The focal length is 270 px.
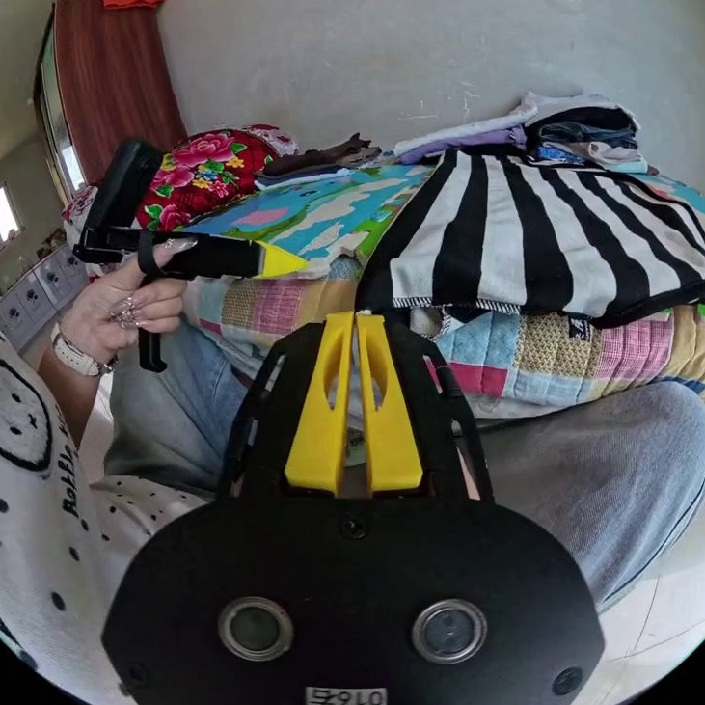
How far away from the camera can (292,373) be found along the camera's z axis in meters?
0.088

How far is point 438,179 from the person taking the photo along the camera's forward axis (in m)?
0.357

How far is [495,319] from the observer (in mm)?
206

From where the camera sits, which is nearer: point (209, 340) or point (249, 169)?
point (209, 340)

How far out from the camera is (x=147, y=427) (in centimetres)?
31.3

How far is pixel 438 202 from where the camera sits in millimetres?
279

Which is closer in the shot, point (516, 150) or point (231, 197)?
point (516, 150)

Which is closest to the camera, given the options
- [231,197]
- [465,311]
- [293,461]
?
[293,461]

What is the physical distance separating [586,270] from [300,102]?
1.343m

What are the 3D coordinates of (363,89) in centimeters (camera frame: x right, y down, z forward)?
(4.1, -104.0, 75.6)

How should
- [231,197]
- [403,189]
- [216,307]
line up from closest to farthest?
[216,307]
[403,189]
[231,197]

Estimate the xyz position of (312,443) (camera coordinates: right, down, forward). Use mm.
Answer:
(-10, 24, 70)

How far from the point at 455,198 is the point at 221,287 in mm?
347

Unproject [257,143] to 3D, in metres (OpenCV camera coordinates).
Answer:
(-0.401, -0.852, 0.869)

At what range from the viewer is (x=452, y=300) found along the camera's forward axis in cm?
18.4

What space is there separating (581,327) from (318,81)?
1.314m

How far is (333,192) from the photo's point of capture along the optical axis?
22.11 inches

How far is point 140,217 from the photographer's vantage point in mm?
558

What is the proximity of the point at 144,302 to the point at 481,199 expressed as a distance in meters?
0.372

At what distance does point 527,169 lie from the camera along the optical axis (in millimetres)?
379

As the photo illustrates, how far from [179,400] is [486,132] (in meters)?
0.945

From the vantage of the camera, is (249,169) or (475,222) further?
(249,169)

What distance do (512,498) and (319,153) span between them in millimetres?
988
